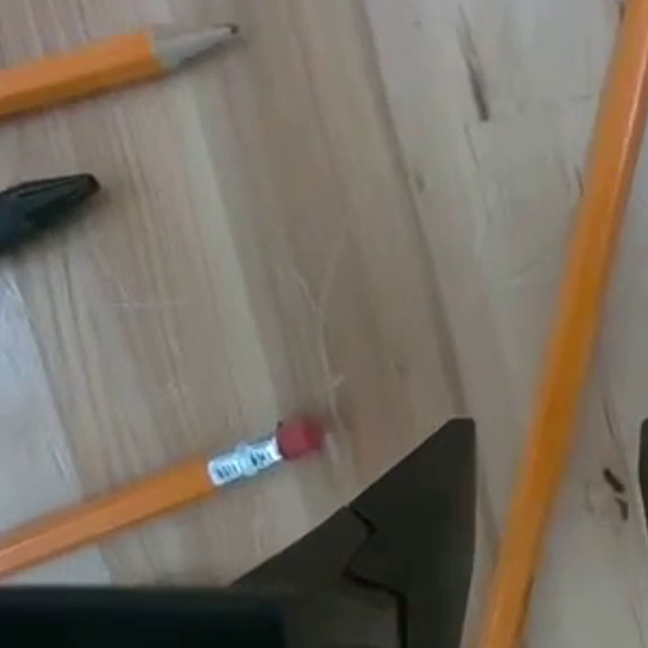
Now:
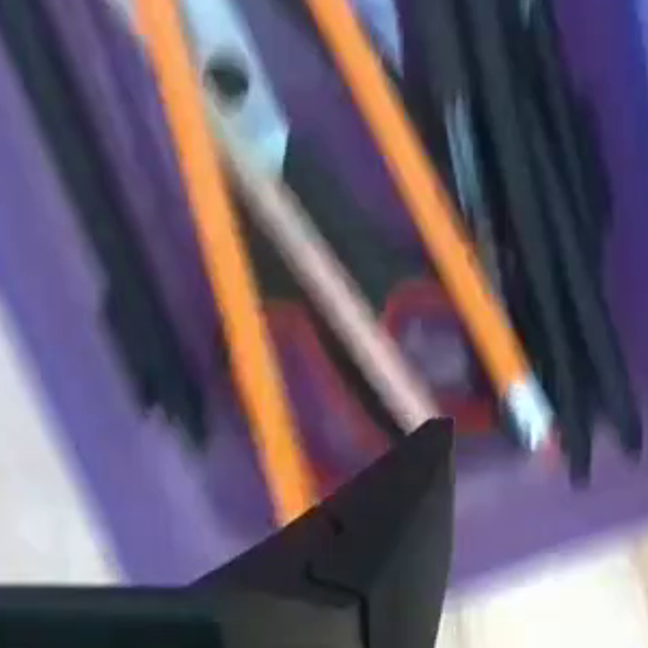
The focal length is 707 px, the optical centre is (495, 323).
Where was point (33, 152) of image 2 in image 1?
out of view
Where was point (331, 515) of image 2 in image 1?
on the gripper
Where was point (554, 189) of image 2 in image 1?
out of view
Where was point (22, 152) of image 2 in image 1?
out of view
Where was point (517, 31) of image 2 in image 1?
out of view
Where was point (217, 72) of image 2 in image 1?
out of view
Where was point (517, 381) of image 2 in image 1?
out of view
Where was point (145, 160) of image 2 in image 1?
out of view
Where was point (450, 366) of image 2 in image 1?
out of view
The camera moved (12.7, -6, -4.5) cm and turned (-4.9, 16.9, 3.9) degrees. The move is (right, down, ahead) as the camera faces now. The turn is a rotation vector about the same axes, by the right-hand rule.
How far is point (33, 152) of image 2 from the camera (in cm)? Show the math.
In image 1: out of view, so can't triangulate
Estimated depth ≈ 16.0 cm
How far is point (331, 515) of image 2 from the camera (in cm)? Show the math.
In image 1: it moves with the camera, so can't triangulate
Estimated depth ≈ 7.2 cm
